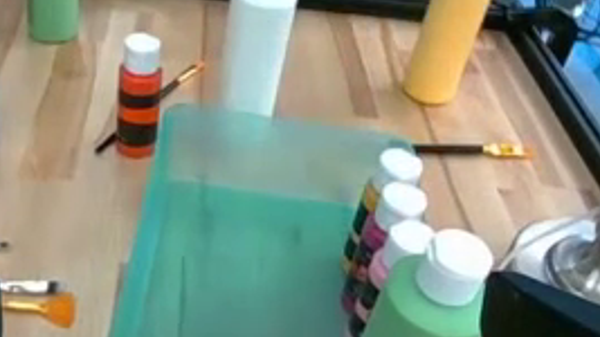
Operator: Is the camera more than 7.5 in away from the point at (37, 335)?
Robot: Yes.
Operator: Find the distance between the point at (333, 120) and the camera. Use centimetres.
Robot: About 68.2 cm.
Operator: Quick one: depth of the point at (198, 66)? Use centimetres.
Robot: About 71.0 cm.
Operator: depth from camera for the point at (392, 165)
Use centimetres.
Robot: About 47.2 cm.
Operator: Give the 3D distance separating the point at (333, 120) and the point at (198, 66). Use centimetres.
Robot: About 14.3 cm.
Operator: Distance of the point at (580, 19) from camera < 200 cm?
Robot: No.
